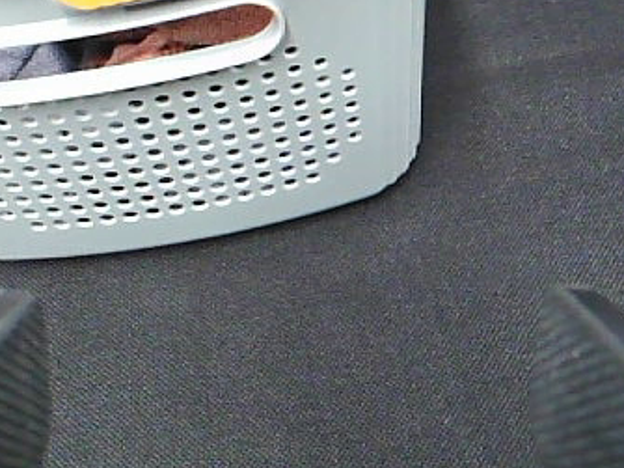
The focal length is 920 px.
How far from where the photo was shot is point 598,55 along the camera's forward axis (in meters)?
0.467

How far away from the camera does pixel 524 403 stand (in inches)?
14.76

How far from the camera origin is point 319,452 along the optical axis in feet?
1.227

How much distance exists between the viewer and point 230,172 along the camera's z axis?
37.5cm

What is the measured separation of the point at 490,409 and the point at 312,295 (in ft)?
0.289

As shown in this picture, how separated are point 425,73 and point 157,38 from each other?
0.597 ft

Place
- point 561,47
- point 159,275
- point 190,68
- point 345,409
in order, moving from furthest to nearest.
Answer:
point 561,47 → point 159,275 → point 345,409 → point 190,68

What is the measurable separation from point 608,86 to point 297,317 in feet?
0.637

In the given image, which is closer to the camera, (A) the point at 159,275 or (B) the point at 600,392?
(B) the point at 600,392

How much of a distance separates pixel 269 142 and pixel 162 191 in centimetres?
5.2

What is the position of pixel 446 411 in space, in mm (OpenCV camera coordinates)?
(53, 69, 377)

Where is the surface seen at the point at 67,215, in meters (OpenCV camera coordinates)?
(-0.103, -0.008, 0.389)

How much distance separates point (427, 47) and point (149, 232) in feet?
0.595

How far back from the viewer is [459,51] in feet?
1.570

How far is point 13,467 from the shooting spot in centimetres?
11.0

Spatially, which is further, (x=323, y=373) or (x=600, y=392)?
(x=323, y=373)

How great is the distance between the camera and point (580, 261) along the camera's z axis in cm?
40.6

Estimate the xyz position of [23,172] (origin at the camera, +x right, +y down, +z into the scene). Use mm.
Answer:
(-113, -24, 359)

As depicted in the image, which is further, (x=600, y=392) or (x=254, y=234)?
(x=254, y=234)

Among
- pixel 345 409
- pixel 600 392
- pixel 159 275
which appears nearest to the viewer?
pixel 600 392

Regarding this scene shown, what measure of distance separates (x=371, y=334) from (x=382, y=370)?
16 millimetres

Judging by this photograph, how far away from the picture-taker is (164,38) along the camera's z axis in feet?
1.092

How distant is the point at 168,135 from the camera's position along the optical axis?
1.142 feet
